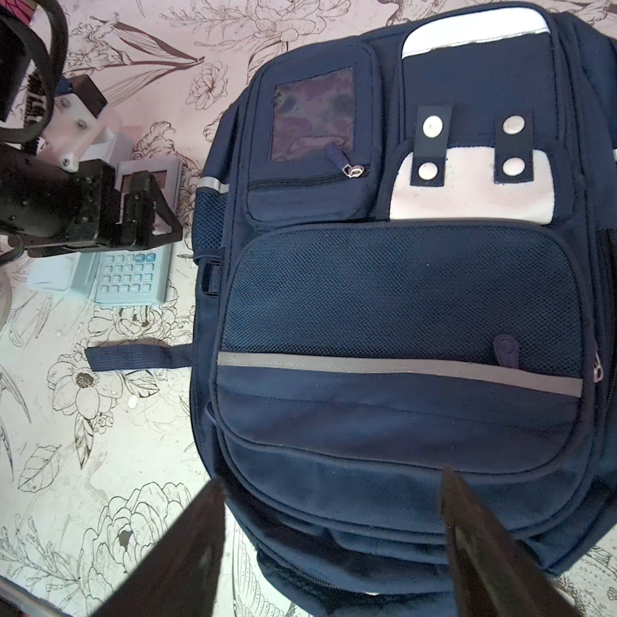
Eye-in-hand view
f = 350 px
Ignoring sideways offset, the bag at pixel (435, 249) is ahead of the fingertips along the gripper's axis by 16.7 centimeters.
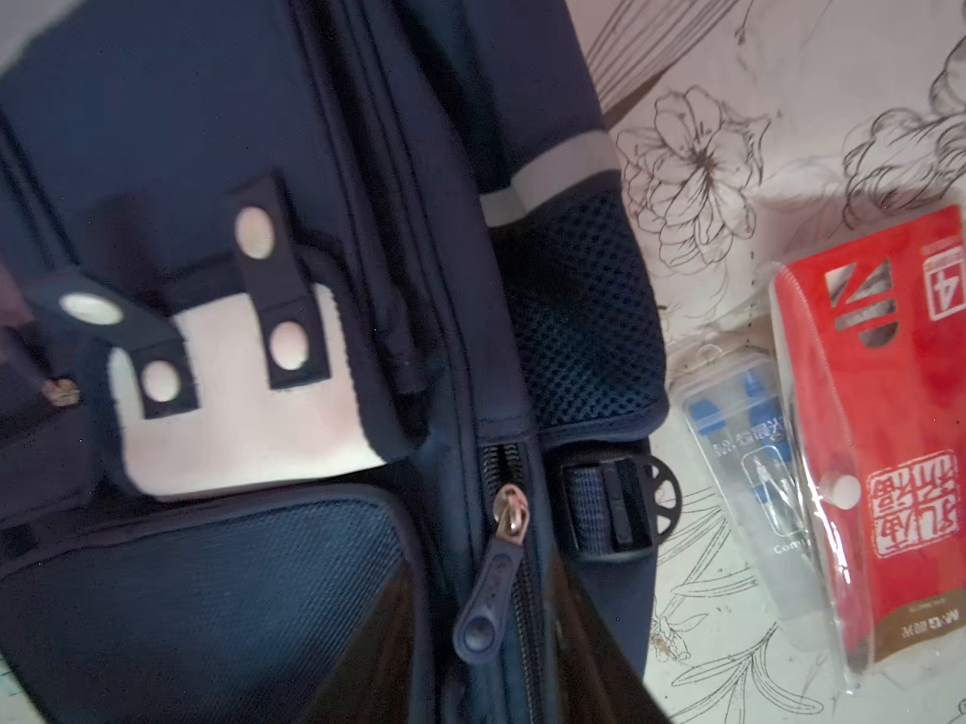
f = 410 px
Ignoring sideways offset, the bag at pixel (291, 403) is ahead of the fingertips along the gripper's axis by 5.1 centimeters.
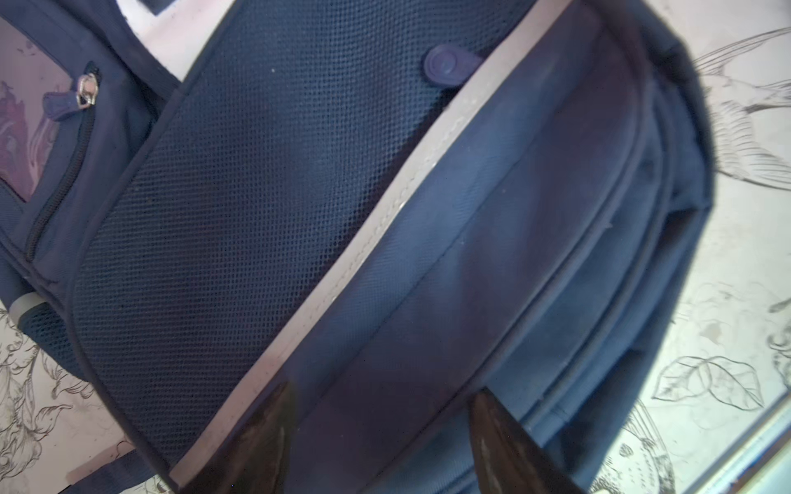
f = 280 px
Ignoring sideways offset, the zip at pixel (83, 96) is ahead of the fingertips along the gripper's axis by 9.6 centimeters.
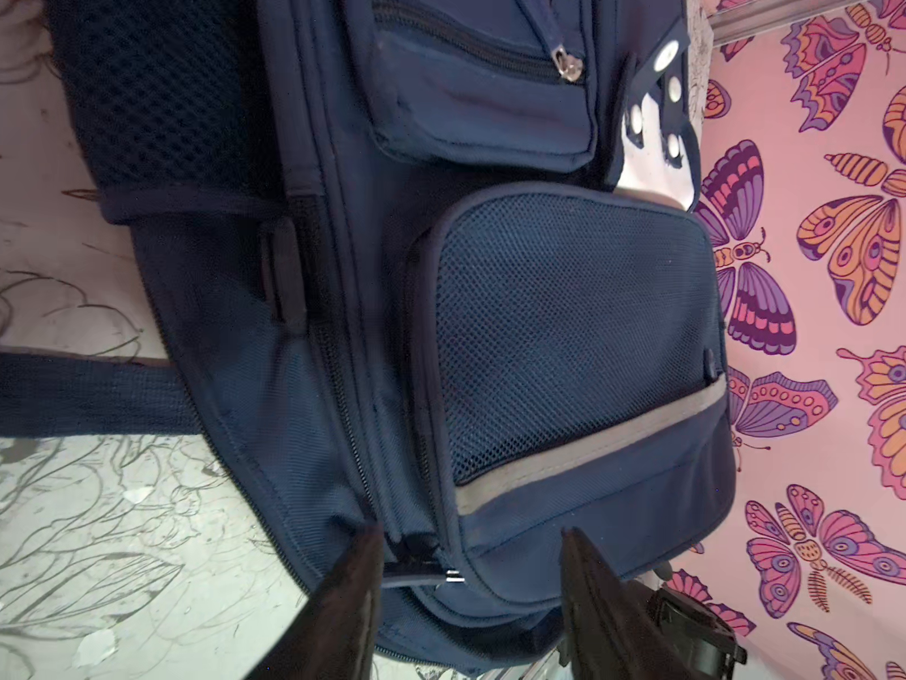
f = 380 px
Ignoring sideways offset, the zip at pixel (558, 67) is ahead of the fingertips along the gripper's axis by 13.8 centimeters.
